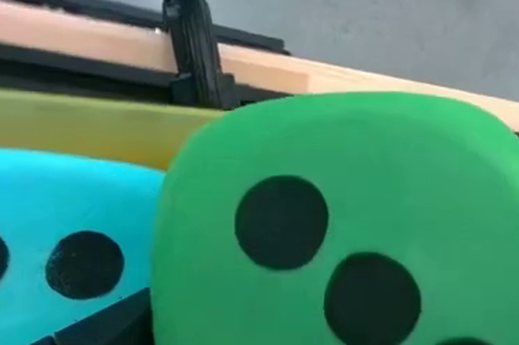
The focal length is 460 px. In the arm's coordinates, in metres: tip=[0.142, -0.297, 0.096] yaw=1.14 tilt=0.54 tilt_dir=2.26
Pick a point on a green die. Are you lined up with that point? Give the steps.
Green die: pixel (359, 323)
Spot straight below the gripper: (366, 302)
Error right in the image ≈ -0.011 m
Error up in the image ≈ -0.002 m
Image right, in the arm's axes = (cos(yaw), sin(yaw)) = (cos(1.14), sin(1.14)) = (0.418, 0.909)
Image up, in the arm's axes = (-sin(yaw), cos(yaw)) = (-0.909, 0.418)
Move = error right × image right + error up × image up = -0.011 × (0.418, 0.909) + (-0.002) × (-0.909, 0.418) = (-0.003, -0.011) m
New position = tip + move = (0.142, -0.297) + (-0.003, -0.011) = (0.139, -0.308) m
Distance to move = √((-0.003)² + (-0.011)²) = 0.011 m
Lined up (within 0.02 m)? 0.011 < 0.02, so yes
